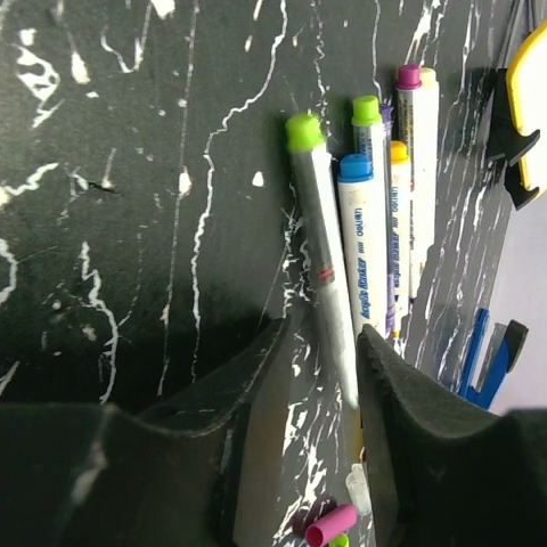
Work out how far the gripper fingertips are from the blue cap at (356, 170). About 5.7 cm.
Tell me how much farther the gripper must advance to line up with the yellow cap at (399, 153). 7.5 cm more.
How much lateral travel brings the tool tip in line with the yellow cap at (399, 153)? 3.1 cm to the right, more or less.
